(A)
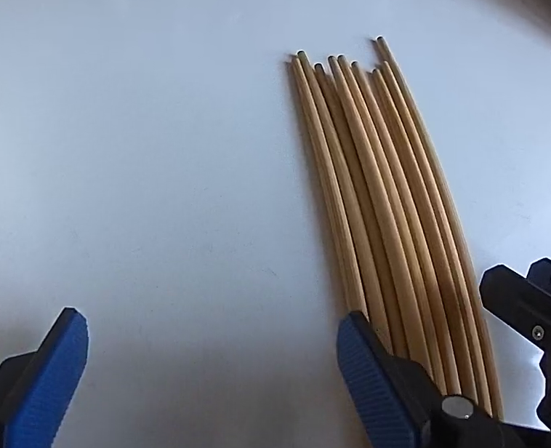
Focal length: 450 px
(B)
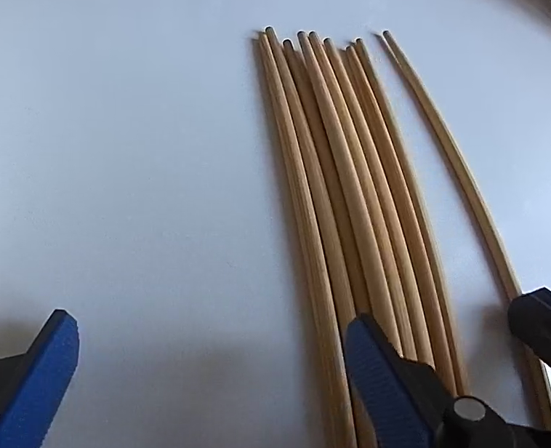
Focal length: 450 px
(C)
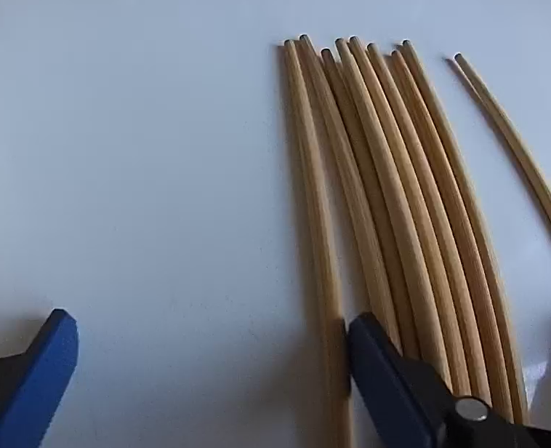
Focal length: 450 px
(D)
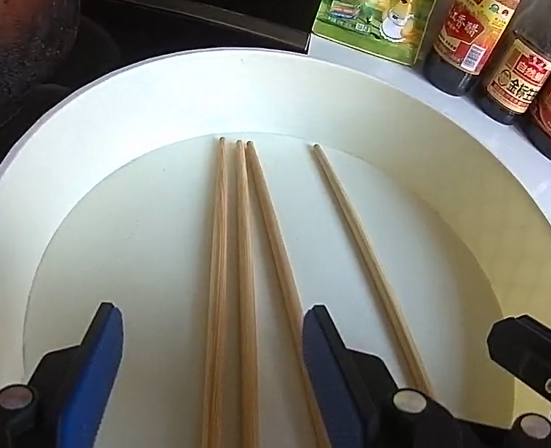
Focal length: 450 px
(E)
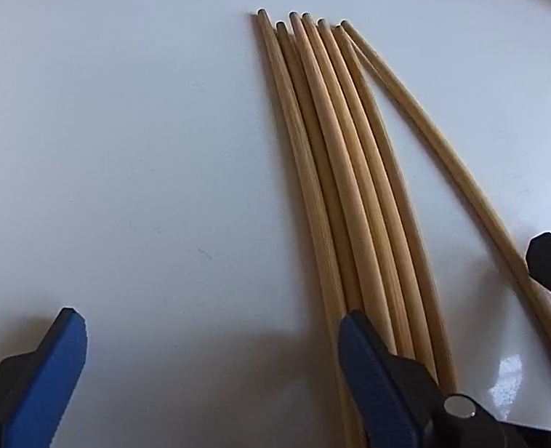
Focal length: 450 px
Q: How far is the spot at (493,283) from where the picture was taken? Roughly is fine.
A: ~159mm
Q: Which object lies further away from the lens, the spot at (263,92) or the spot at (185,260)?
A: the spot at (263,92)
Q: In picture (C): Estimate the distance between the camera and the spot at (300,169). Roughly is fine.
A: ~153mm
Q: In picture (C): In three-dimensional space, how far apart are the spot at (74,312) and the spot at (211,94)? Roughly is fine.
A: ~95mm
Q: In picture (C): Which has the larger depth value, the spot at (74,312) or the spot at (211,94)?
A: the spot at (211,94)
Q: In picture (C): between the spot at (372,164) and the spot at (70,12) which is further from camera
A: the spot at (70,12)
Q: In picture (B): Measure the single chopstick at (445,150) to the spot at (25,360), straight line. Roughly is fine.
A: ~197mm
